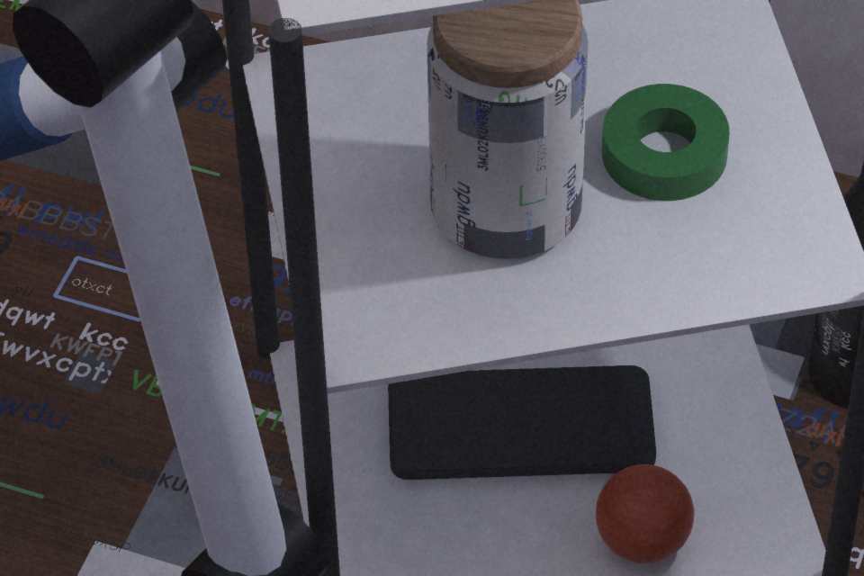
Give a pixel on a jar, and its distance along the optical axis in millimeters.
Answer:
(508, 125), 1442 millimeters

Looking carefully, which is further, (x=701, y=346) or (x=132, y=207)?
(x=701, y=346)

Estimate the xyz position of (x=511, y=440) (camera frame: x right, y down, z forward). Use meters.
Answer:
(0.048, 0.092, 1.766)

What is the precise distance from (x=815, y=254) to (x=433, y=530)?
330mm

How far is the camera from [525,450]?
5.778 feet

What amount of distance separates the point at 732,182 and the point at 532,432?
272 mm

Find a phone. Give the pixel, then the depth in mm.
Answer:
[521, 423], 1774 mm

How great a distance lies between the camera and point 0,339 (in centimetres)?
183.8

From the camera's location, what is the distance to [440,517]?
1741mm

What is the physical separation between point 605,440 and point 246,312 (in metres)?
0.25

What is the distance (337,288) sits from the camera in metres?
1.52

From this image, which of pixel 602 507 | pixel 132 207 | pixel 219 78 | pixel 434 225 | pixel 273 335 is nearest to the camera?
pixel 132 207

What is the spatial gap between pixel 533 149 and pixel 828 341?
36.8 cm

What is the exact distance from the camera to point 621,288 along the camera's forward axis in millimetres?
1516

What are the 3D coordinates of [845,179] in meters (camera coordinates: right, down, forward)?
(0.270, -0.071, 1.912)

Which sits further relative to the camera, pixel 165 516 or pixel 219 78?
pixel 219 78

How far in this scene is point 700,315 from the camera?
1.50 meters

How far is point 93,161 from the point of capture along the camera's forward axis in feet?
6.34

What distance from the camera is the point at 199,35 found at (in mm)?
1407
